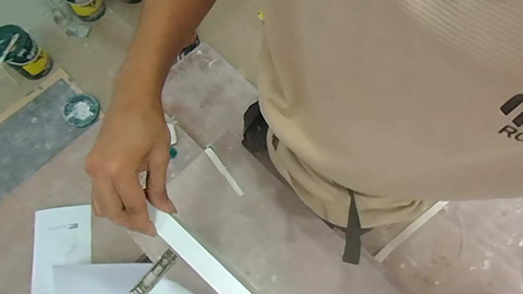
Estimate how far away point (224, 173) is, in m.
0.718
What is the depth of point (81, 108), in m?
1.535
